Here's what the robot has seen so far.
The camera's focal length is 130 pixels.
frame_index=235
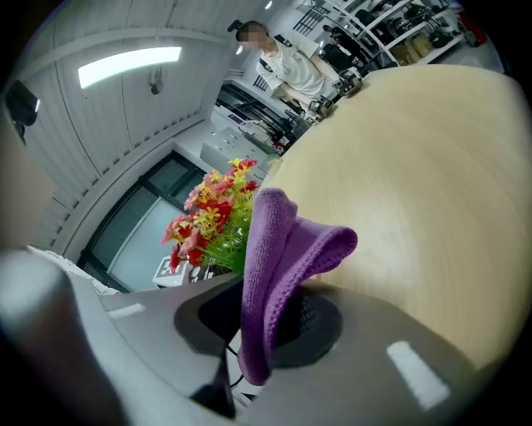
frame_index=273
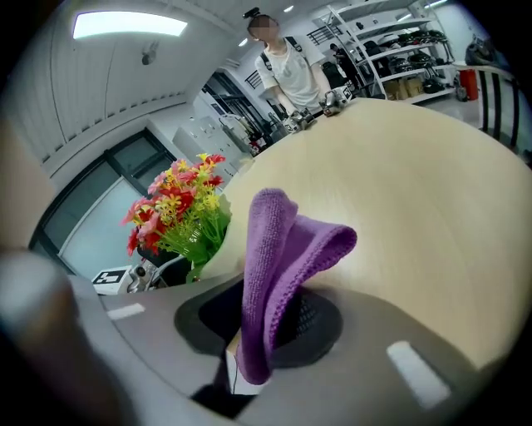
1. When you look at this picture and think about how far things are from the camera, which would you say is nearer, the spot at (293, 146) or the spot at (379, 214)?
spot at (379, 214)
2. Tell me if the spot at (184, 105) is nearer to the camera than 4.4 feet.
No
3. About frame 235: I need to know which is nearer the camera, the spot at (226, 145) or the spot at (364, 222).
spot at (364, 222)
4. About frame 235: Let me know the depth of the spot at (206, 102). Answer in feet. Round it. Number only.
8
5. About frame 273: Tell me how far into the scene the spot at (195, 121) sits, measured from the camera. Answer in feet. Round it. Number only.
6
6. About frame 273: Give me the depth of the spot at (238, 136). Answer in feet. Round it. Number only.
10
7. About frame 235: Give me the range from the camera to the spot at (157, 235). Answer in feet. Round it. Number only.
6
